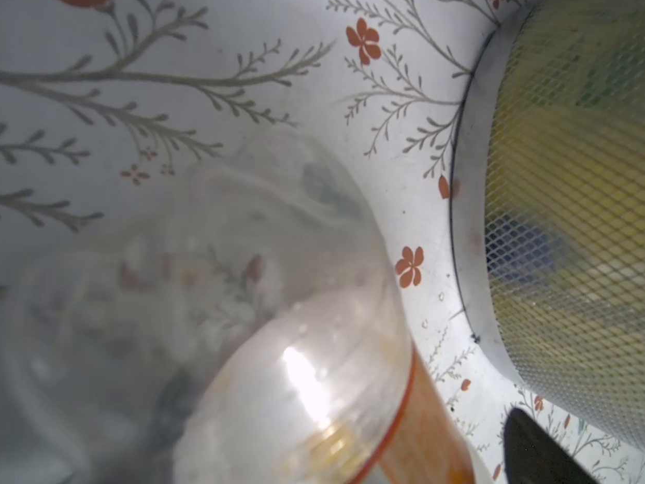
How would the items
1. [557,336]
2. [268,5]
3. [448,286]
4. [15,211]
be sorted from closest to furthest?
[15,211], [268,5], [557,336], [448,286]

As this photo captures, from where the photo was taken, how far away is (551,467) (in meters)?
0.069

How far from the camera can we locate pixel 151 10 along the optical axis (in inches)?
3.52

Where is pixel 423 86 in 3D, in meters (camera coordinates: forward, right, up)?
(0.139, 0.042, 0.060)

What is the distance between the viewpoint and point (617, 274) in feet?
0.337

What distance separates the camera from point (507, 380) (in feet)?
0.612

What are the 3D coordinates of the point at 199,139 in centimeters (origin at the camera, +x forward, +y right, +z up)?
(9.7, -3.3, 2.6)

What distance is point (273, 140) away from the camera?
0.353 ft

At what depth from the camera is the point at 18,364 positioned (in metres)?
0.083

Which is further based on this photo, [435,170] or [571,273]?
[435,170]

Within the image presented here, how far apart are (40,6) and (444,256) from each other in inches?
5.73

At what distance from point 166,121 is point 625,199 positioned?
0.134 meters

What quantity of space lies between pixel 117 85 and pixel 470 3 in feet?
0.483

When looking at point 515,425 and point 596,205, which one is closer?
point 515,425

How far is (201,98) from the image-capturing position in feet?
0.317

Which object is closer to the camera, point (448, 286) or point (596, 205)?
point (596, 205)

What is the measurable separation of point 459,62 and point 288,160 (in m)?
0.096

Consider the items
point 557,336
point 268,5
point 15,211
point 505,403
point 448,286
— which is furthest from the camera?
point 505,403

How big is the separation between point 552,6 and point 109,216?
0.180 m

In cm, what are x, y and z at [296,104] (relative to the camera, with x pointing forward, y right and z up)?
(11.1, -0.8, 4.1)

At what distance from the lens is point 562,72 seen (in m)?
0.118

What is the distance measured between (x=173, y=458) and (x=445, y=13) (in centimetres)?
17.1

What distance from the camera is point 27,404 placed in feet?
0.276
